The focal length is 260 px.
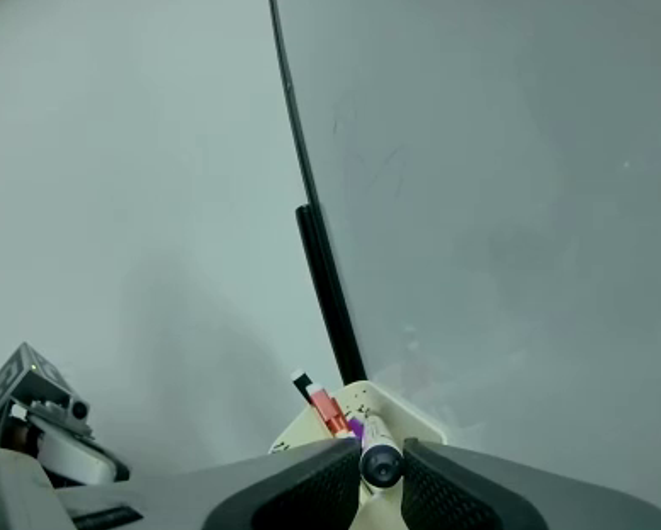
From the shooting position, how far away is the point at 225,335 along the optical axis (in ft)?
1.49

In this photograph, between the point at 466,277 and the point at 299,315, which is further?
the point at 299,315

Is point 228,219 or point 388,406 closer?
point 388,406

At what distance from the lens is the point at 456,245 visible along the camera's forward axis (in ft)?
0.26

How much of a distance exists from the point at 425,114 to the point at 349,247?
0.10m

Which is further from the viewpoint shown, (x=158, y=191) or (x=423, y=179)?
(x=158, y=191)

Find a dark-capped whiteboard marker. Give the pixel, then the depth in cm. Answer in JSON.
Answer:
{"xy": [381, 466], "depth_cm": 8.1}

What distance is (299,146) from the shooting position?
23.4cm

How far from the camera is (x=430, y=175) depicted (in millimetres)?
86

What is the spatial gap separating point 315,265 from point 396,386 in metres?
0.13

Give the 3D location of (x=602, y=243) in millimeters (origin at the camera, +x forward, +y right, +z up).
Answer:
(36, 56, 7)

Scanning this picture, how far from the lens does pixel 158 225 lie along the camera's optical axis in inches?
19.13

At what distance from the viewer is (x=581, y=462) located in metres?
0.04

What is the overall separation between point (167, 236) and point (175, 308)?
13.7cm

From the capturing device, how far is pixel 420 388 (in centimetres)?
12.3

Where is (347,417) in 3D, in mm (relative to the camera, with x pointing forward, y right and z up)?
(198, 11, -131)

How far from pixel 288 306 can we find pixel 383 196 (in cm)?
36.5

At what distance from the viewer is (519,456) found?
6.1cm
